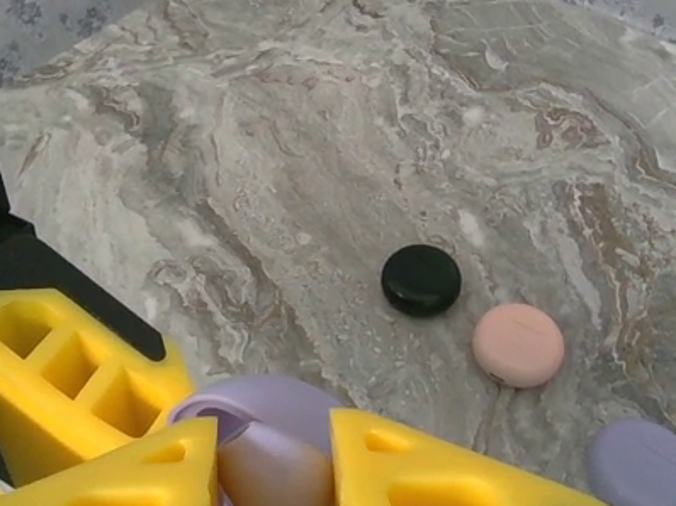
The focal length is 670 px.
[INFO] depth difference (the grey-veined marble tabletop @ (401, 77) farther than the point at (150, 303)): 11.1 cm
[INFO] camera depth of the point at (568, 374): 39.8 cm
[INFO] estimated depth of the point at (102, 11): 70.7 cm
